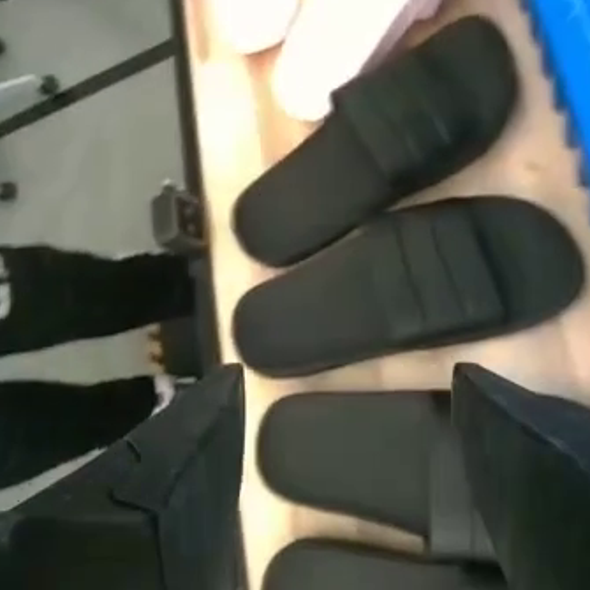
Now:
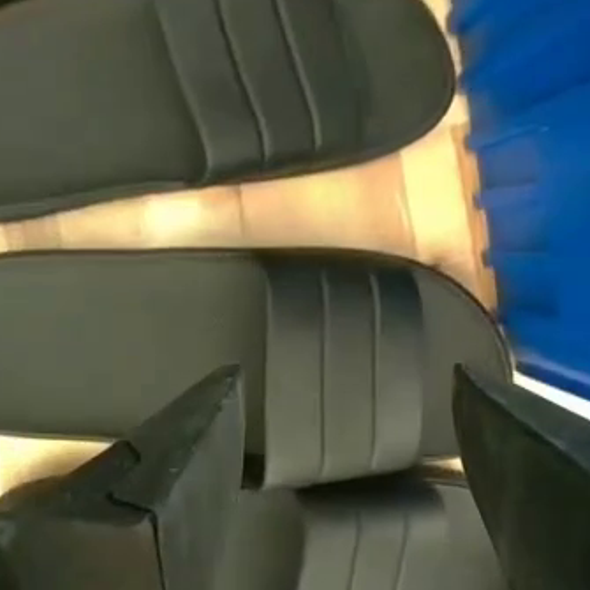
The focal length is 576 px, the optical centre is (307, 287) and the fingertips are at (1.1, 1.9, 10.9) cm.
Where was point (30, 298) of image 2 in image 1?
[309, 420]
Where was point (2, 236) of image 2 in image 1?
[298, 384]
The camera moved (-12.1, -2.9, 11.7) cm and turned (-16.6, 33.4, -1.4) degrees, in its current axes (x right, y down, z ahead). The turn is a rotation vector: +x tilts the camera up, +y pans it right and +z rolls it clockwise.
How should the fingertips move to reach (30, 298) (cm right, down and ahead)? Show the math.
Same point in image 1: (309, 420)
Lens distortion: small
Without the rotation = (309, 420) rotated by (16.6, -33.4, 1.4) degrees = (-69, 250)
Disparity in x = -69 − 30 = -99 px
Pixels from centre = -69 − 307 = -376 px
Depth = (focal length × move right − pixels from centre × move ahead) ÷ disparity = (576 × (-12.1) − (-376) × 11.7) ÷ (-99) = (-6969.6 − (-4399.2)) ÷ (-99) = -2570.4 ÷ (-99) = 26.0 cm
Right of the camera = (x − centre x) × depth ÷ focal length = (30 − 307) × 26.0 ÷ 576 = -12.5 cm
Down from the camera = (y − centre y) × depth ÷ focal length = (298 − 287) × 26.0 ÷ 576 = 0.5 cm
From the fingertips = (right, down, depth) − fingertips = (-12.5, 0.5, 26.0) − (1.1, 1.9, 10.9) = (-13.6, -1.4, 15.1) cm
Between the fingers? no
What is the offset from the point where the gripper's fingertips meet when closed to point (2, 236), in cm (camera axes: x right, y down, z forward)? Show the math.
Same point in image 1: (298, 384)
Lens distortion: small
Without the rotation = (298, 384) rotated by (16.6, -33.4, 1.4) degrees = (-88, 208)
Disparity in x = -88 − 2 = -90 px
Pixels from centre = -88 − 307 = -395 px
Depth = (focal length × move right − pixels from centre × move ahead) ÷ disparity = (576 × (-12.1) − (-395) × 11.7) ÷ (-90) = (-6969.6 − (-4621.5)) ÷ (-90) = -2348.1 ÷ (-90) = 26.1 cm
Right of the camera = (x − centre x) × depth ÷ focal length = (2 − 307) × 26.1 ÷ 576 = -13.8 cm
Down from the camera = (y − centre y) × depth ÷ focal length = (236 − 287) × 26.1 ÷ 576 = -2.3 cm
From the fingertips = (right, down, depth) − fingertips = (-13.8, -2.3, 26.1) − (1.1, 1.9, 10.9) = (-14.9, -4.2, 15.2) cm
Between the fingers? no
